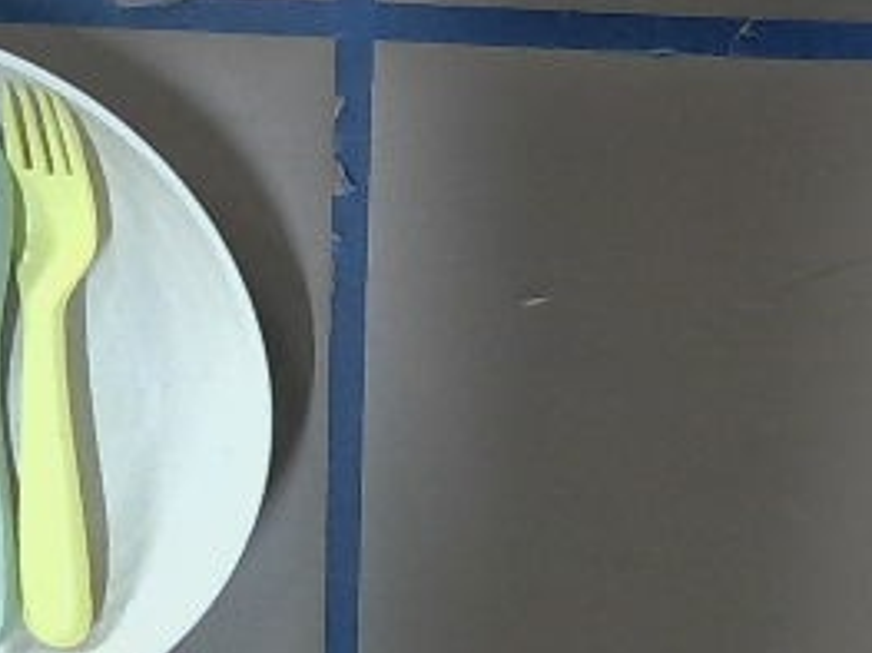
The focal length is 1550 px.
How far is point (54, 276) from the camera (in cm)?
41.4
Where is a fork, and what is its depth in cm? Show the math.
Pixel: (44, 144)
Opposite edges: (48, 89), (67, 646)
Apparent size = sqrt((67 - 48)**2 + (646 - 89)**2) = 557 px
Real size ~ 15.6 cm
Depth = focal length * real size / apparent size = 1550 * 15.6 / 557 = 43.4 cm
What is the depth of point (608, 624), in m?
0.46
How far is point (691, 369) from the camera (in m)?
0.43
